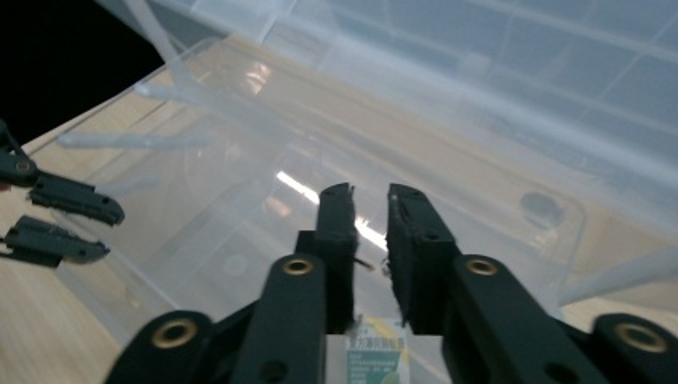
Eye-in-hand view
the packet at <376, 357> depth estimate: 25.1 cm.
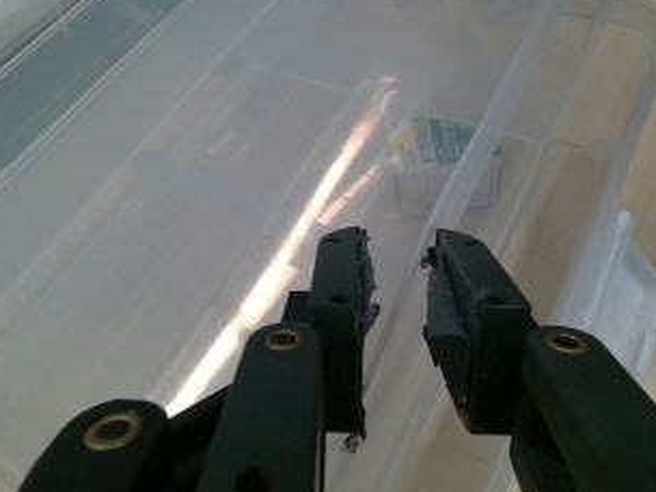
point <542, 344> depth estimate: 7.1 cm.
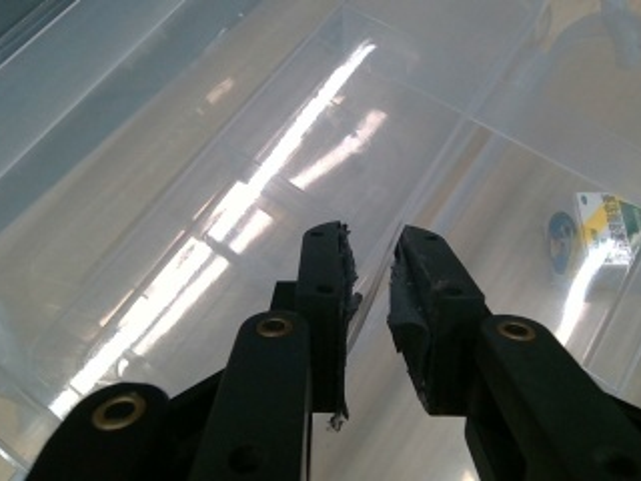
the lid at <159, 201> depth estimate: 31.6 cm.
